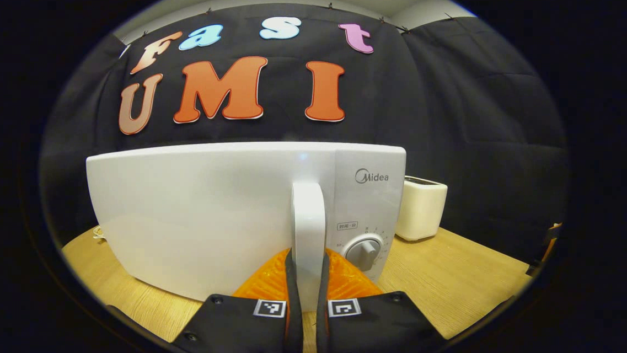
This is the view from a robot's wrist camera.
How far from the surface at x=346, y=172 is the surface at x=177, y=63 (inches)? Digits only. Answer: 34.3
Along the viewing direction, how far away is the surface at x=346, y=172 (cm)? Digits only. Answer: 13.4
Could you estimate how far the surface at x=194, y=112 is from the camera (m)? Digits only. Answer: 0.515
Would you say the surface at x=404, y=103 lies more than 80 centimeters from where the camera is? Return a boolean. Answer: false
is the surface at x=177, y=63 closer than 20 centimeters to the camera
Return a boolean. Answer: false
